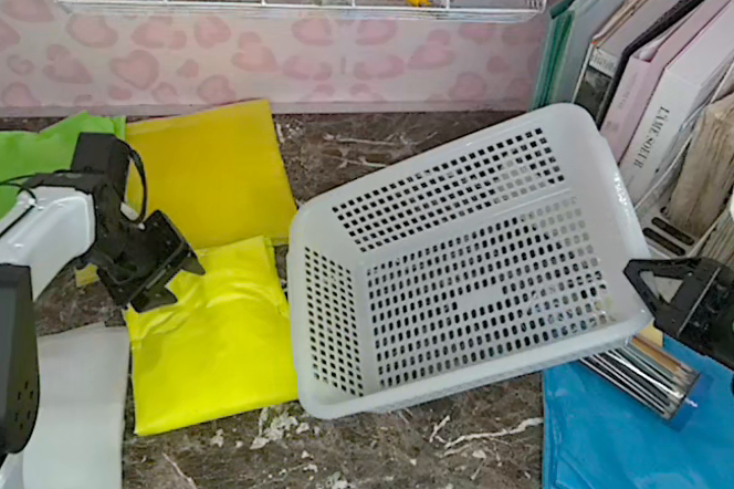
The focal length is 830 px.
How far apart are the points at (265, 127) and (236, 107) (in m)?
0.074
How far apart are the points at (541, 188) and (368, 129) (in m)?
0.356
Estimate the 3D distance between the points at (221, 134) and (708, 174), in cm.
63.7
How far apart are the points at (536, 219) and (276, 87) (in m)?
0.482
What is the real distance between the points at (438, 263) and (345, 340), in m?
0.137
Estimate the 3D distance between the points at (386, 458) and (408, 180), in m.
0.303
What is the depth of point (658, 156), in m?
0.972
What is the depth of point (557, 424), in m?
0.899
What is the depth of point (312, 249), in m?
0.942
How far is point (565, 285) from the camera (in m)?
0.845
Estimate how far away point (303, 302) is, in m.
0.882
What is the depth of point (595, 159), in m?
0.786
